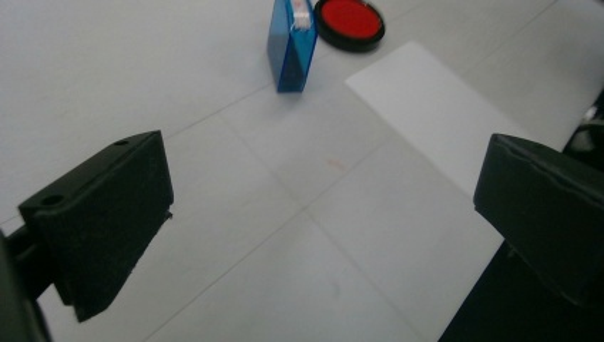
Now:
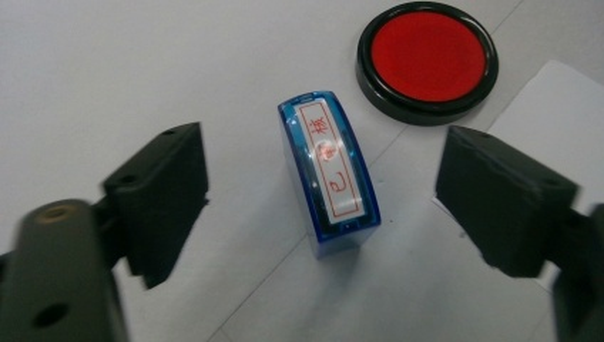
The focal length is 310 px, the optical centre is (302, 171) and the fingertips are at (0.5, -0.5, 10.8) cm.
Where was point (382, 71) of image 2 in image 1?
[326, 18]
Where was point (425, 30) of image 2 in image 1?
[350, 7]
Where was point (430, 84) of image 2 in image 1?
[351, 30]
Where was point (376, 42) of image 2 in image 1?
[324, 7]
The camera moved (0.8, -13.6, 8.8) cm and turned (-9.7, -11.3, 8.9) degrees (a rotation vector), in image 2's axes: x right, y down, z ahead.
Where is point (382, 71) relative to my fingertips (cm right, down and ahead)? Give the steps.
Same point in image 1: (326, 18)
Lens distortion: small
Corrected for the turn = (326, 18) rotated by (9.7, 11.3, -8.9) degrees = (363, -67)
Shift in y = -67 - 71 = -138 px
Pixels from centre = -67 - 171 = -238 px
Depth = (focal length * move down - pixels from centre * move ahead) / shift = (310 * (-13.6) - (-238) * 8.8) / (-138) = (-4216 - (-2094.4)) / (-138) = -2121.6 / (-138) = 15.4 cm
Right of the camera = (x - centre x) * depth / focal length = (382 - 302) * 15.4 / 310 = 4.0 cm
Down from the camera = (y - centre y) * depth / focal length = (71 - 171) * 15.4 / 310 = -5.0 cm
Offset = (right, down, depth) - fingertips = (4.0, -5.0, 15.4) - (0.5, -0.5, 10.8) = (3.5, -4.5, 4.6) cm
Is that point where the fingertips would close? no
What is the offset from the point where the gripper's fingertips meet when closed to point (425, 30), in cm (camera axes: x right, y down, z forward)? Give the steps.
Same point in image 1: (350, 7)
Lens distortion: small
Corrected for the turn = (350, 7) rotated by (9.7, 11.3, -8.9) degrees = (390, -90)
Shift in y = -90 - 30 = -120 px
Pixels from centre = -90 - 171 = -261 px
Depth = (focal length * move down - pixels from centre * move ahead) / shift = (310 * (-13.6) - (-261) * 8.8) / (-120) = (-4216 - (-2296.8)) / (-120) = -1919.2 / (-120) = 16.0 cm
Right of the camera = (x - centre x) * depth / focal length = (425 - 302) * 16.0 / 310 = 6.3 cm
Down from the camera = (y - centre y) * depth / focal length = (30 - 171) * 16.0 / 310 = -7.3 cm
Offset = (right, down, depth) - fingertips = (6.3, -7.3, 16.0) - (0.5, -0.5, 10.8) = (5.8, -6.8, 5.2) cm
Is that point where the fingertips would close? no
